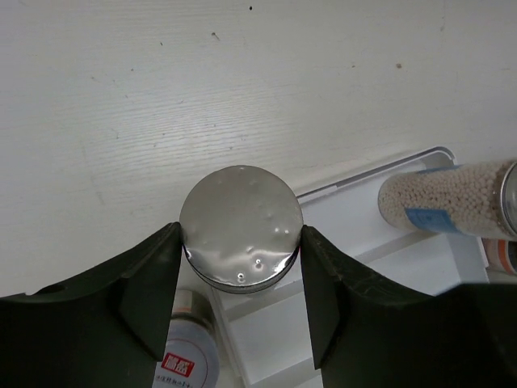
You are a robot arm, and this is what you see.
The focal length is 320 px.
the silver-lidded jar at column 241, row 220 breadth: 5.4 centimeters
farther item, the silver-lidded jar at column 241, row 220 vs the white ridged plastic tray: the white ridged plastic tray
lens-to-tall jar at column 467, row 198 distance: 22.9 centimeters
